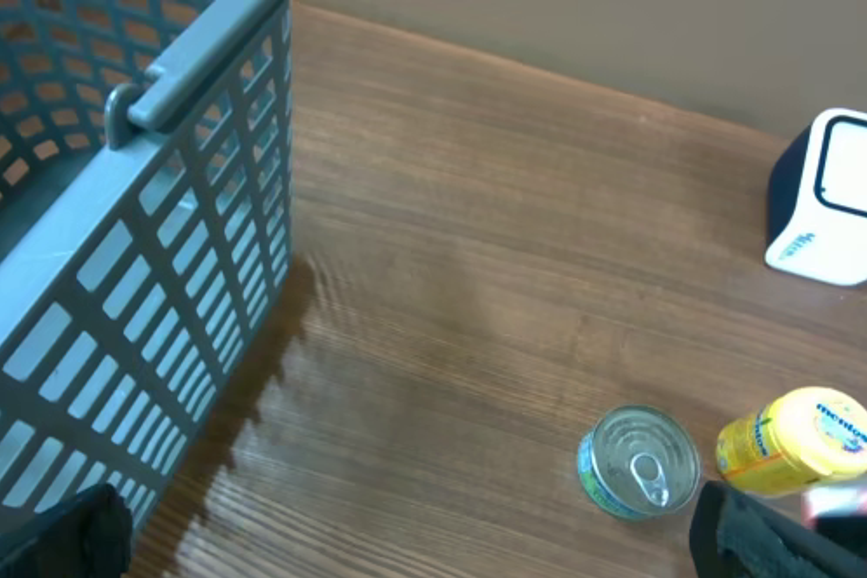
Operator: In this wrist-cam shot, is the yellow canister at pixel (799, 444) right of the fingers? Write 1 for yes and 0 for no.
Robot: 1
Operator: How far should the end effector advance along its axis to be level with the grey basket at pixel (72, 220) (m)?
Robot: about 0.083m
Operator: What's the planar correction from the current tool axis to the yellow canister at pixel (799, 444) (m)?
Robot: 0.234m to the right, 0.146m down
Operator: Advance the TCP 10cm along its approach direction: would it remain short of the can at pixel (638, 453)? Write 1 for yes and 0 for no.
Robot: 1
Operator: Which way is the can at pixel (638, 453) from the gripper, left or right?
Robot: right
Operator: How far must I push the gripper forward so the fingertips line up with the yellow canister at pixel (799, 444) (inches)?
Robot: about 7.8in
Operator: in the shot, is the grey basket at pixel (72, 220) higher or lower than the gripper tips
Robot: higher
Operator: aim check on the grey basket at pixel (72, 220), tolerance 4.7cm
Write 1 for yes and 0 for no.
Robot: 0
